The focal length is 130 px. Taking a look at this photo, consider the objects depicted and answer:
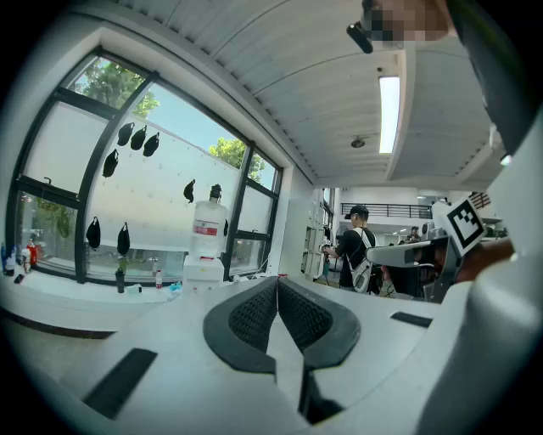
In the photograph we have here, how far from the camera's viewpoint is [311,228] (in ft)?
7.656

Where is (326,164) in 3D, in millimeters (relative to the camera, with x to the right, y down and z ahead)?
(1200, -1193, 2746)

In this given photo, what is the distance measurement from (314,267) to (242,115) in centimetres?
268.9

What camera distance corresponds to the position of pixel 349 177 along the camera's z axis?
115.02 inches

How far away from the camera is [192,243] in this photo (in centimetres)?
86.1

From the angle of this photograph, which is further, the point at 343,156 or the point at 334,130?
the point at 343,156

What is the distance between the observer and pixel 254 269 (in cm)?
225.6

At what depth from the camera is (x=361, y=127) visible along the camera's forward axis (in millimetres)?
1509

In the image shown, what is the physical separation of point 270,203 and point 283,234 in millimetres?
665

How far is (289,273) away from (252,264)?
690 millimetres

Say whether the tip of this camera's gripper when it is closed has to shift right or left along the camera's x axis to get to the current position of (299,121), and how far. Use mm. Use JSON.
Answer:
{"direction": "right", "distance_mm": 375}

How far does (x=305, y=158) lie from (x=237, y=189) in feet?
5.767

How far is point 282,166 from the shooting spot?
8.818 ft

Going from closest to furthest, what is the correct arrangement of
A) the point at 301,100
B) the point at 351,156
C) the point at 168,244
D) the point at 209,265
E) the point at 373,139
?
the point at 209,265 → the point at 168,244 → the point at 301,100 → the point at 373,139 → the point at 351,156

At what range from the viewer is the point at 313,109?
145.2cm

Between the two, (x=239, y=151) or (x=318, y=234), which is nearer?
(x=239, y=151)

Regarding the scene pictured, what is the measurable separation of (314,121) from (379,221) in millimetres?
6210

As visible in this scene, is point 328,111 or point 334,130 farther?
point 334,130

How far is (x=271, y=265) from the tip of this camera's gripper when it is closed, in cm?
230.7

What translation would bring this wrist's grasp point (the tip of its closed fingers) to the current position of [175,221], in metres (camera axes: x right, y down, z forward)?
(-1.087, 0.008, 1.079)

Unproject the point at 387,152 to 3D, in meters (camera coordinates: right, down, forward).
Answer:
(1.631, -0.915, 1.384)

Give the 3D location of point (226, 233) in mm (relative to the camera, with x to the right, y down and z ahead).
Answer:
(-654, 241, 1691)

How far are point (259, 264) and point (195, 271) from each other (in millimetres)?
1727

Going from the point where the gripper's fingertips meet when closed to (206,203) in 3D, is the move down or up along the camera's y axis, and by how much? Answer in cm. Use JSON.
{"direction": "up", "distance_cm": 14.7}

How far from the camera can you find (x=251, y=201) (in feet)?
6.832

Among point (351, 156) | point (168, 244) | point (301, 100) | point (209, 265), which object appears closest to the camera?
point (209, 265)

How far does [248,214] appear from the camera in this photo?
2023mm
